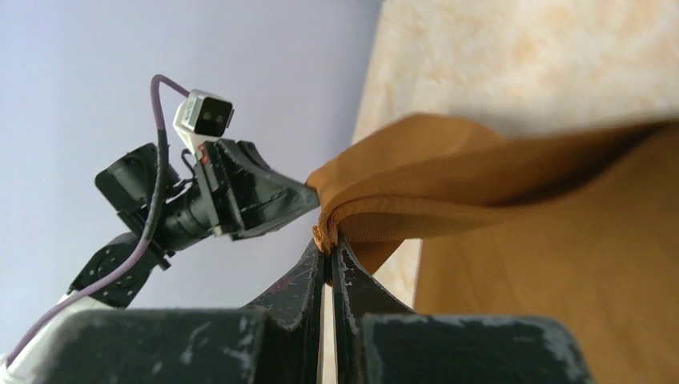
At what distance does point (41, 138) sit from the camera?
0.51 metres

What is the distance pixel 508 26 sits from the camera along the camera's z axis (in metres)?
0.30

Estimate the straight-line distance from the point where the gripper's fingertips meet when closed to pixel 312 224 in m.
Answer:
0.54

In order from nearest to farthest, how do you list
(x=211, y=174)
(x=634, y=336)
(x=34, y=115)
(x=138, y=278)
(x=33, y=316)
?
(x=634, y=336) → (x=211, y=174) → (x=138, y=278) → (x=34, y=115) → (x=33, y=316)

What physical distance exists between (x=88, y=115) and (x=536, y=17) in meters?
0.59

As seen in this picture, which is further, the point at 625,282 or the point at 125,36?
the point at 125,36

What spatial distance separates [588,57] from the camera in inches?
8.91

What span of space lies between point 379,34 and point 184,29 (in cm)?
30.5

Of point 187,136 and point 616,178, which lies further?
point 187,136

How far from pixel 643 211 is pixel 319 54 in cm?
51.6

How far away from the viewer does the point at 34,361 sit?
0.34 meters

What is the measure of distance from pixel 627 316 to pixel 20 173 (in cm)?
72.5

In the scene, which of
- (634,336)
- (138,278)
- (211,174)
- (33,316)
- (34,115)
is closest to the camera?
(634,336)

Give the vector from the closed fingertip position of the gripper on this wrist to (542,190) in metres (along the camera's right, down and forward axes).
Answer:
(0.132, -0.023, 0.068)

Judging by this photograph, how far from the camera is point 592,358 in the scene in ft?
0.66

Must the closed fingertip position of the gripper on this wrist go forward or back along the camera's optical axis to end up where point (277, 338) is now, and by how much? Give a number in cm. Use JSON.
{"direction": "back", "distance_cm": 11.0}

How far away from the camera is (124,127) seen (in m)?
0.54

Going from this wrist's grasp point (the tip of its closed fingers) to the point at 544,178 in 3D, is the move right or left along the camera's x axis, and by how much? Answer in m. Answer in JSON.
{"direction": "right", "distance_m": 0.128}

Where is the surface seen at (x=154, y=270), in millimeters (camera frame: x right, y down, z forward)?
(-335, 137, 623)

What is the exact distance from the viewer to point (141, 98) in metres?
0.53

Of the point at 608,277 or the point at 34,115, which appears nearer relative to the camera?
the point at 608,277

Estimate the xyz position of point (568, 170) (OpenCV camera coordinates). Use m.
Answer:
(0.138, -0.015, 0.207)

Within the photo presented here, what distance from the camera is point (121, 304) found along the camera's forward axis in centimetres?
36.0

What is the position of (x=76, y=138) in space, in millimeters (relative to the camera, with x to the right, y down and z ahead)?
(-403, -86, 523)

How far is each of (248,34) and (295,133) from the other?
17.5 cm

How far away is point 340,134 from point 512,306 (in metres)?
0.45

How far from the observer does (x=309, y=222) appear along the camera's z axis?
2.236 feet
